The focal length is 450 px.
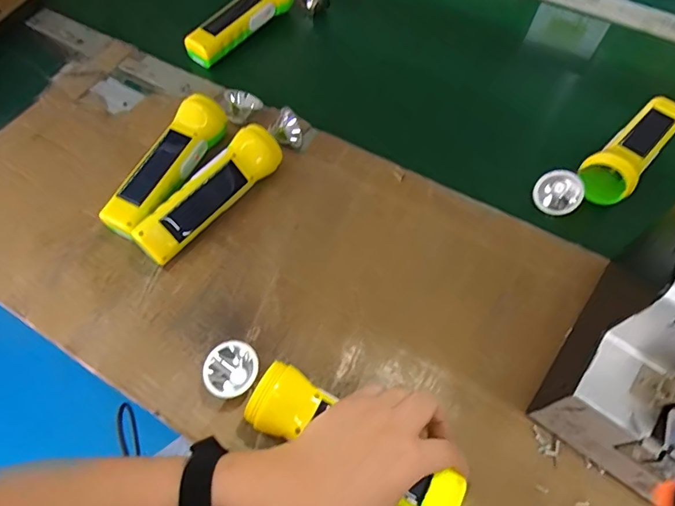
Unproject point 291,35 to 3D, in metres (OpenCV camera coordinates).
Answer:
(-0.070, -0.328, 0.679)

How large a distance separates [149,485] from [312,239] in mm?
248

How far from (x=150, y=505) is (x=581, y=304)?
390 millimetres

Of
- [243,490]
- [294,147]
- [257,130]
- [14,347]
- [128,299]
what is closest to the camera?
[243,490]

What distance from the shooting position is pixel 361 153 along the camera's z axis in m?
0.51

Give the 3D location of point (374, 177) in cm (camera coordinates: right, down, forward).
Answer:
(3.9, -8.1, 49.0)

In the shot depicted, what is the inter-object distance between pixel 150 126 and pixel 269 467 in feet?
1.26

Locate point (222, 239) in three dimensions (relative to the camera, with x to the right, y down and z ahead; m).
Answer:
(-0.114, -0.013, 0.439)

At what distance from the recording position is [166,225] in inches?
15.99

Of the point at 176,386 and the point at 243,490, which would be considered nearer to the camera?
the point at 243,490

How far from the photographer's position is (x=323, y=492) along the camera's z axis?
0.28m

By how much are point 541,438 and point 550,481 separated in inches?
1.21

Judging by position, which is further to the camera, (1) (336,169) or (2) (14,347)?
(2) (14,347)

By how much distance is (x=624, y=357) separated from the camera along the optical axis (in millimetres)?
325

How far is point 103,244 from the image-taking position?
17.10 inches

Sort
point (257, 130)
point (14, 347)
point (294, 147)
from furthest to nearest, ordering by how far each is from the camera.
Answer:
1. point (14, 347)
2. point (294, 147)
3. point (257, 130)

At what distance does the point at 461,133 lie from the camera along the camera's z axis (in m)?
0.92

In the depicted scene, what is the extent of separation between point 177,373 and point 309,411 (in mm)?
124

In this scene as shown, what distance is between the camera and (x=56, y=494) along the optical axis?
286 mm

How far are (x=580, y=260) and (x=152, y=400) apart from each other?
1.342 feet

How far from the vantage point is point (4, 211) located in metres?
0.43

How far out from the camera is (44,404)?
131.6 centimetres
